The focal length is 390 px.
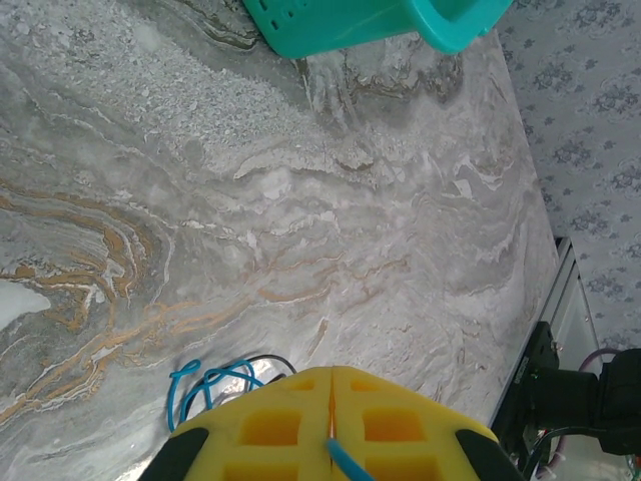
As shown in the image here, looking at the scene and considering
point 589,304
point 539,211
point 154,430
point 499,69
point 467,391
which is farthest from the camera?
point 589,304

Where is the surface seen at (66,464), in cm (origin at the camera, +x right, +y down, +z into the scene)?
(-9.3, 8.0, 14.0)

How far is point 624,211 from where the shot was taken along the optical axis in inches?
22.82

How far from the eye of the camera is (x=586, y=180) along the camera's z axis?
0.59m

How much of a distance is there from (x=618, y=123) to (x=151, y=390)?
648 mm

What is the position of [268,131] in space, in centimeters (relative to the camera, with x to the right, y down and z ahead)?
(-3.2, -6.2, 22.2)

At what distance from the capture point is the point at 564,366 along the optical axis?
54.9 centimetres

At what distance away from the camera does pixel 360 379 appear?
0.08 m

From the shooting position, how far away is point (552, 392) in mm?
399

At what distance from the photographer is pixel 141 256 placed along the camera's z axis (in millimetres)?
166

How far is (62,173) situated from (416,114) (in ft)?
0.90

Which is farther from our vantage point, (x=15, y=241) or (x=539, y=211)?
(x=539, y=211)

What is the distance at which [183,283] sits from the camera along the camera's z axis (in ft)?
0.58

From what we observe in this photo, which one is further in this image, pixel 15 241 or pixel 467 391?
pixel 467 391

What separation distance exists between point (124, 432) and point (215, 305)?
63 mm

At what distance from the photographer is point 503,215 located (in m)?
0.45

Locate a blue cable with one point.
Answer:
(348, 462)

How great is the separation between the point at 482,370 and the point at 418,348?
11.3 cm
